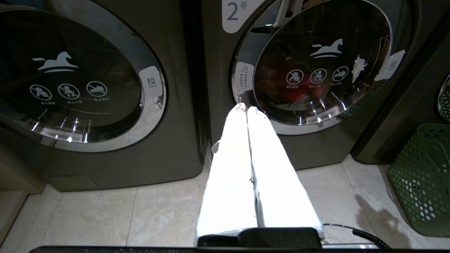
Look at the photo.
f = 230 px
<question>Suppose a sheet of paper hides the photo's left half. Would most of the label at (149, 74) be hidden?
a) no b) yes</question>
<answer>b</answer>
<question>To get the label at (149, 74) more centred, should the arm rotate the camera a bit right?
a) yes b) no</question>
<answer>b</answer>
